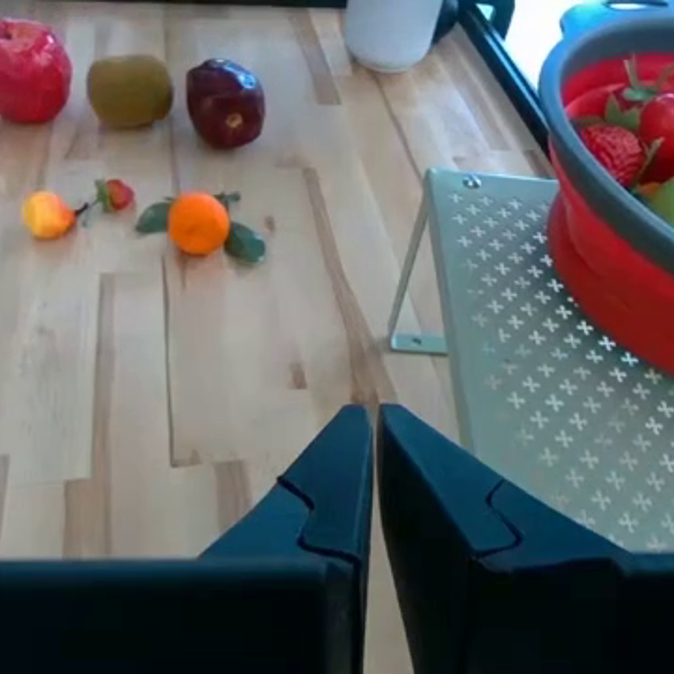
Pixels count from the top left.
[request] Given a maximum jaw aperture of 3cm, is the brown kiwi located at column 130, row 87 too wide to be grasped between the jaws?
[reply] yes
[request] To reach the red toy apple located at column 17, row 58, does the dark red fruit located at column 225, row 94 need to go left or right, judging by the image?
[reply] left
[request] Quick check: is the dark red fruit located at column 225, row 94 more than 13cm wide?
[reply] no
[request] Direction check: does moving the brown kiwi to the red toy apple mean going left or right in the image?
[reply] left
